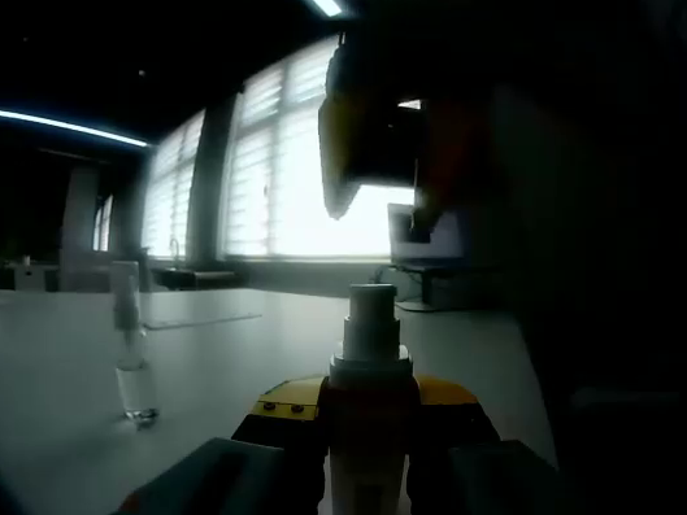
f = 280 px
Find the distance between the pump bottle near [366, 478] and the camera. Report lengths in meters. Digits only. 0.082
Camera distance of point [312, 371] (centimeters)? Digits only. 30.2
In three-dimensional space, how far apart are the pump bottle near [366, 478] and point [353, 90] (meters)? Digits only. 0.162
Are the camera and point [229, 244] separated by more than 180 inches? no
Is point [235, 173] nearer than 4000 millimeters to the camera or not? yes
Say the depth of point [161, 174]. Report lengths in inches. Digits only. 123.8
